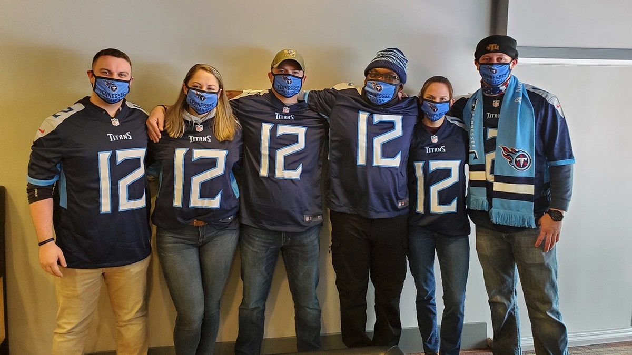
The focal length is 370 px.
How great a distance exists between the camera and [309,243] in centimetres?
204

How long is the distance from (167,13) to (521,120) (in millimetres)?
1963

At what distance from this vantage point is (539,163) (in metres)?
1.87

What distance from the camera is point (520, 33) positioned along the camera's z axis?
2.28m

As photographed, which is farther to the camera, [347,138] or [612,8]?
[612,8]

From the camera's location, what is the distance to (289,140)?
1.97m

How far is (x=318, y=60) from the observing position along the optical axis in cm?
222

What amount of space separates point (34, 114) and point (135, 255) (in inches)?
39.1

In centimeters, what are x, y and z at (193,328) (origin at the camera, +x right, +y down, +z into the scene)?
(-63, 77, 191)

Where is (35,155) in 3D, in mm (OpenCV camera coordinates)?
(-1250, -98, 1657)

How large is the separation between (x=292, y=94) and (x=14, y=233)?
1.73 meters

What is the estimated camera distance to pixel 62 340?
5.83ft

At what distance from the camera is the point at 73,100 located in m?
2.04

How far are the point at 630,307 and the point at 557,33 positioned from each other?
75.7 inches

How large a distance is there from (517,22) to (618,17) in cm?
67

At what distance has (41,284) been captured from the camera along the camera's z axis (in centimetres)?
213

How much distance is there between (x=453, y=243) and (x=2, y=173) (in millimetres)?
2480

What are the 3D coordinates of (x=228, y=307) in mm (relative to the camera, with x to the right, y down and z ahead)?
(-538, 803, 2299)

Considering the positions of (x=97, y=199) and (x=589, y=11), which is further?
(x=589, y=11)

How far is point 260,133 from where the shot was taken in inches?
77.0

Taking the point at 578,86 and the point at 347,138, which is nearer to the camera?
the point at 347,138
